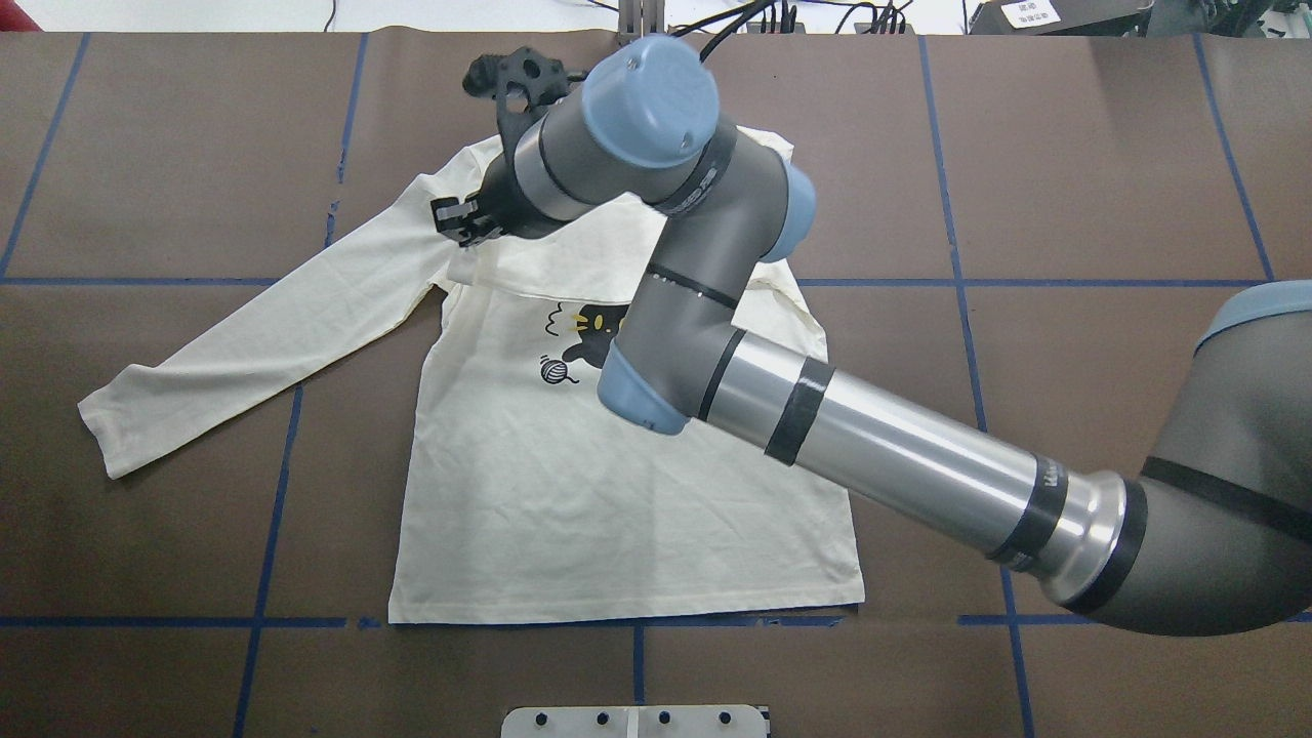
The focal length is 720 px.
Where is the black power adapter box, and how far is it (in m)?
(991, 17), 1.119 m
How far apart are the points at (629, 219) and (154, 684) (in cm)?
72.2
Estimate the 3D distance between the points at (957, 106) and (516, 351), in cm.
69.1
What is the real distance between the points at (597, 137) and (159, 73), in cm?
90.7
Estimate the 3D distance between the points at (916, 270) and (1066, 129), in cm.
31.9
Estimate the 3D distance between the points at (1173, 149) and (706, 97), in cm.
86.3
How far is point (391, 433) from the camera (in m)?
0.826
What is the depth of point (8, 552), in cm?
76.6
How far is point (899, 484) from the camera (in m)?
0.481
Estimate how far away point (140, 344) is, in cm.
85.7
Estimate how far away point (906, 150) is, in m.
0.976
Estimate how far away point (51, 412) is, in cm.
82.6
